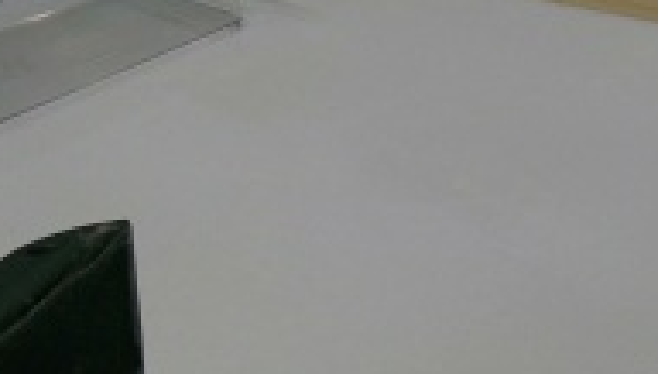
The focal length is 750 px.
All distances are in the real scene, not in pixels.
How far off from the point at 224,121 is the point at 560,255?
0.199m

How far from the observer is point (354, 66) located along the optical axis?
0.428m

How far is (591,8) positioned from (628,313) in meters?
0.301

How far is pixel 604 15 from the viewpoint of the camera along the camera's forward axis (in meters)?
0.435

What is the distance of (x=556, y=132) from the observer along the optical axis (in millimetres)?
333

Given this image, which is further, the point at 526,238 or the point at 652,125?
the point at 652,125

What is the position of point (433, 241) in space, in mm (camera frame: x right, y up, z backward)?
(40, -21, -282)

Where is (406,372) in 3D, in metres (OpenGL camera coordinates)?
(0.024, -0.058, -0.231)

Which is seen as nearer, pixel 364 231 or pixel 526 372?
pixel 526 372

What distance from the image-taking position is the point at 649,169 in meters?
0.295

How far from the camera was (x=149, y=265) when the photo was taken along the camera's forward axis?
0.990 ft

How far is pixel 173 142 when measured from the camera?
0.385 metres

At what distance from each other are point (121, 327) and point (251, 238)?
217 mm

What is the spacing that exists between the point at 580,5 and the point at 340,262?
304 millimetres

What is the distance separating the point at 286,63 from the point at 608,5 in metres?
0.219

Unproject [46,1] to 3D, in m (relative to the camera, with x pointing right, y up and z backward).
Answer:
(-0.147, 0.098, -0.416)

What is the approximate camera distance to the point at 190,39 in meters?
0.496

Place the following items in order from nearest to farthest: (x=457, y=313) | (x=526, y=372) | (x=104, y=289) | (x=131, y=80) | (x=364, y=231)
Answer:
(x=104, y=289) → (x=526, y=372) → (x=457, y=313) → (x=364, y=231) → (x=131, y=80)

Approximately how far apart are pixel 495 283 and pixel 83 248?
0.194 metres

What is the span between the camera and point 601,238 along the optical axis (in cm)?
26.6

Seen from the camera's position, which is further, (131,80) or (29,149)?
(131,80)

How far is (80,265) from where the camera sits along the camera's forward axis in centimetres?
8.1

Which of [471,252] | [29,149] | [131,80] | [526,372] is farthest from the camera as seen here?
[131,80]
